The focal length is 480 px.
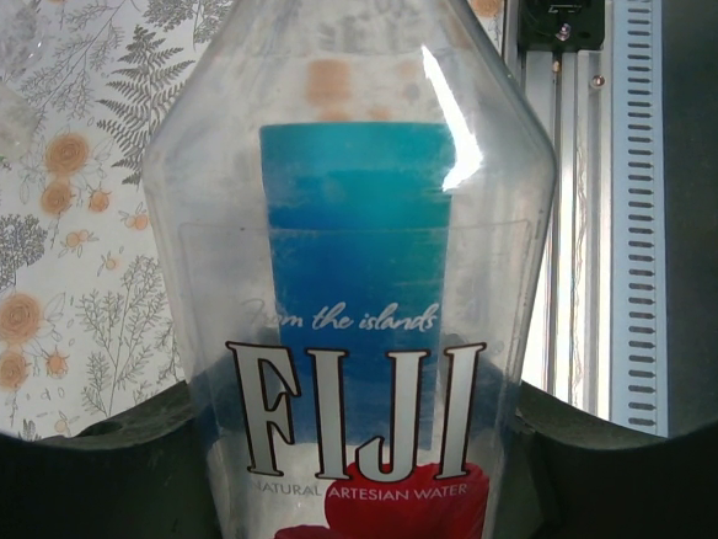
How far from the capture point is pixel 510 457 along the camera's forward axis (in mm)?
76

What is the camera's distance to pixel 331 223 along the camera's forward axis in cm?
5.8

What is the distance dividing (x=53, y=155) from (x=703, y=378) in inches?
22.00

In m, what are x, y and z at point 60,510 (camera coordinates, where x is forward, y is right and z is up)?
(0.050, -0.032, -0.025)

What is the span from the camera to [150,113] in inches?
16.74

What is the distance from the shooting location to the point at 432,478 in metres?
0.068

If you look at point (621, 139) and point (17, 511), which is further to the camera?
point (621, 139)

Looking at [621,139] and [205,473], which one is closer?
[205,473]

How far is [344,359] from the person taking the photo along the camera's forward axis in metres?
0.062

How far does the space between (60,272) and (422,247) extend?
425mm

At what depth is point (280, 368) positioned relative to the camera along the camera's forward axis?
0.210ft

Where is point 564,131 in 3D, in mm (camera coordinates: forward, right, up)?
(399, 170, 114)

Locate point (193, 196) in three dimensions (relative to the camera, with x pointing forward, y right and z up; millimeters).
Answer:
(65, -22, 10)

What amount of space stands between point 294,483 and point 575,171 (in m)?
0.386

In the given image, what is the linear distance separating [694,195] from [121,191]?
0.471 meters

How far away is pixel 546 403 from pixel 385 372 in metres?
0.041

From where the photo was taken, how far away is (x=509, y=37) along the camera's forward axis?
0.422 meters

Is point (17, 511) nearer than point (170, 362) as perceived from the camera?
Yes

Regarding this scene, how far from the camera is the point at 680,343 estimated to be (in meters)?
0.356

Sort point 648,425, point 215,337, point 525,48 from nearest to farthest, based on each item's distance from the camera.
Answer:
1. point 215,337
2. point 648,425
3. point 525,48

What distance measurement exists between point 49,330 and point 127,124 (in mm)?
188

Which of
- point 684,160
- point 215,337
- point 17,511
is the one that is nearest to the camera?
point 17,511

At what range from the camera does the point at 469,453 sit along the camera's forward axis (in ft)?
0.228
